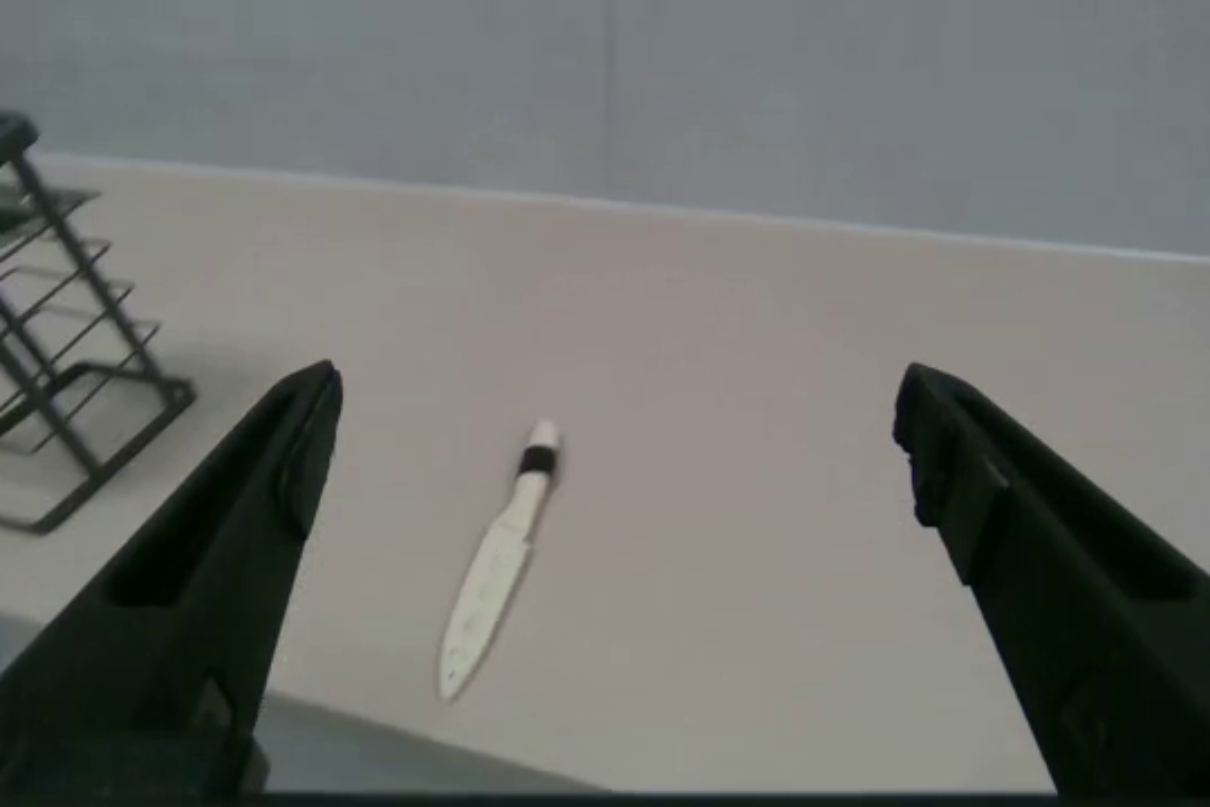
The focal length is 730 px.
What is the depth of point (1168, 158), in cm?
62.9
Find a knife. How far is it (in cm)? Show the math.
Location: (496, 572)
Opposite edges: (440, 696), (558, 431)
Size in pixels = √((558 - 440)² + (696 - 431)²) = 290 px
Actual size ≈ 17.9 cm
Depth = focal length × actual size / size in pixels = 730 × 17.9 / 290 = 45.1 cm
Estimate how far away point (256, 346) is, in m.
0.587
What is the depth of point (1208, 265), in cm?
61.7
